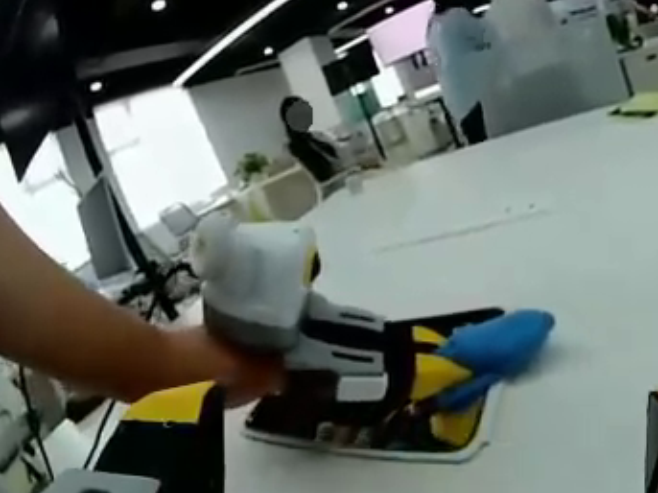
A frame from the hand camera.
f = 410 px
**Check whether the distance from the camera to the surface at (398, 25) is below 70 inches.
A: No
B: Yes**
A

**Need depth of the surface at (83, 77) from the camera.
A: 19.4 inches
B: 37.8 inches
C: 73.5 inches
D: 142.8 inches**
D

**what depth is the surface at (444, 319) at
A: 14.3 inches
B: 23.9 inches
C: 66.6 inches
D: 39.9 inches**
A

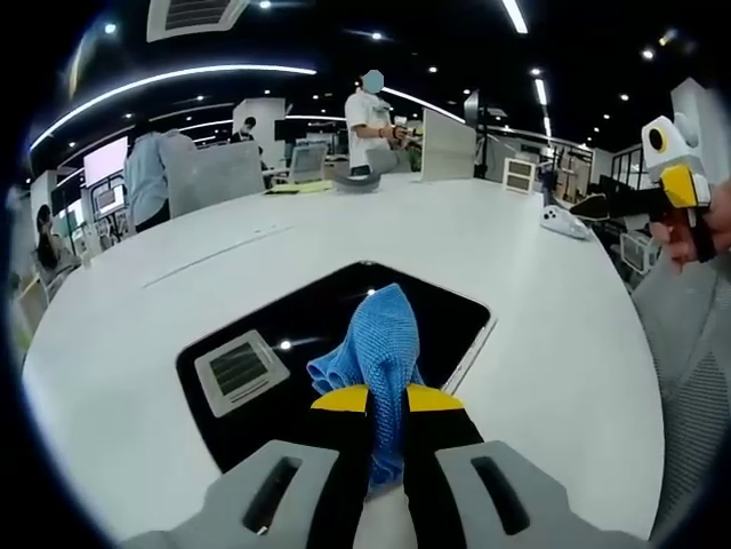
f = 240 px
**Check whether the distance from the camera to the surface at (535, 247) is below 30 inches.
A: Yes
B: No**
A

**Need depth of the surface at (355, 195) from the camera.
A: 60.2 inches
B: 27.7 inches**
B

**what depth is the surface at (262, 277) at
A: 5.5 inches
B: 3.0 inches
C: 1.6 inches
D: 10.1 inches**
D

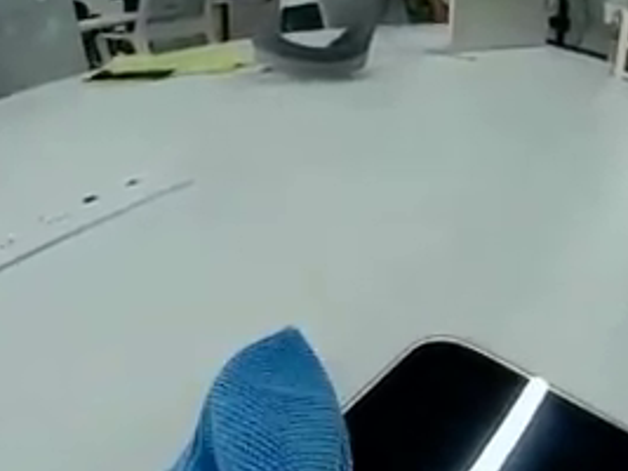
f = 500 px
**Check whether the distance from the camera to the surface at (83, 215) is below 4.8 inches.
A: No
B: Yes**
A

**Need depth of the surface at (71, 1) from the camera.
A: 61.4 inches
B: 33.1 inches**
B

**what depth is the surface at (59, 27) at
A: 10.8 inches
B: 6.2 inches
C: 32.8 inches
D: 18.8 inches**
C

